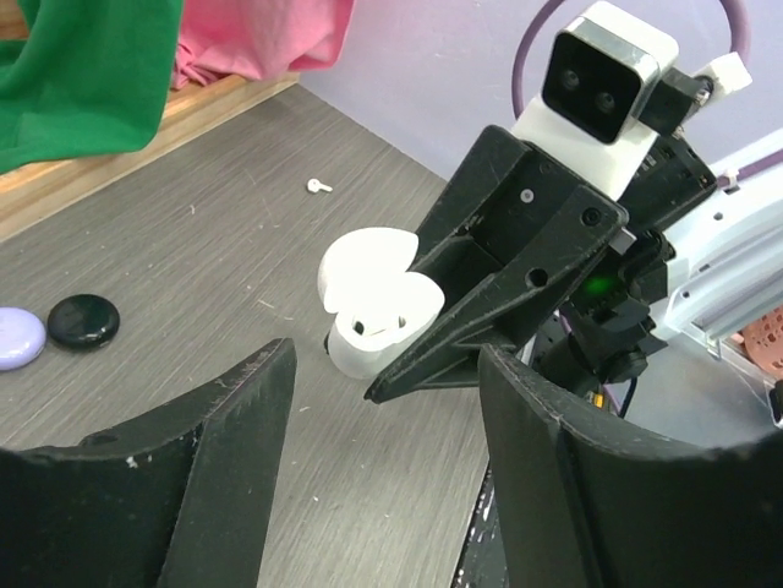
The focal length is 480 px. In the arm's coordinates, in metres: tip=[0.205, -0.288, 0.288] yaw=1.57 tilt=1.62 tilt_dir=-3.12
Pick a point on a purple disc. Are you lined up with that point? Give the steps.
Purple disc: pixel (22, 331)
Spot straight below the gripper: (374, 365)
Offset right in the picture ≈ -0.197 m
Offset up in the picture ≈ 0.125 m
Picture right, in the arm's axes = (cos(yaw), sin(yaw)) = (cos(1.57), sin(1.57)) = (0.001, 1.000)
Picture up, in the arm's axes = (-sin(yaw), cos(yaw)) = (-1.000, 0.001)
Move = offset right · picture right + offset up · picture up = -0.197 · (0.001, 1.000) + 0.125 · (-1.000, 0.001) = (-0.125, -0.197) m
Goal = tip + move = (0.205, -0.288) + (-0.125, -0.197) = (0.080, -0.485) m
Length of the move = √((-0.125)² + (-0.197)²) = 0.233 m
Lined up (within 0.02 m)? 0.233 ≥ 0.02, so no
